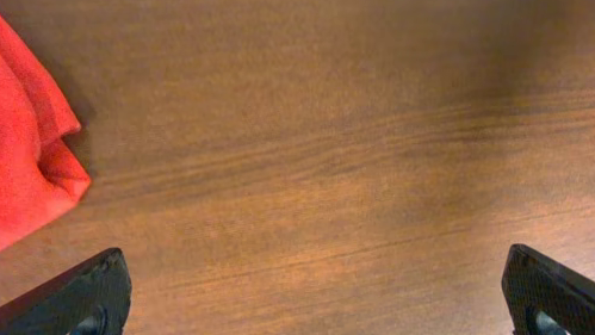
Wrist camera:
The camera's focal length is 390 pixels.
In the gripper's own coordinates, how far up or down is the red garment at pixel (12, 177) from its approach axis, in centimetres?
You'd move 6.7 centimetres down.

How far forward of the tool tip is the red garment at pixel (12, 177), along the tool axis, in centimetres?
About 14.3 centimetres along the axis.

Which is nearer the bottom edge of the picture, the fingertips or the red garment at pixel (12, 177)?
The fingertips are closer to the bottom edge than the red garment at pixel (12, 177).

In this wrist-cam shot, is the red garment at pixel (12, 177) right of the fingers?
No

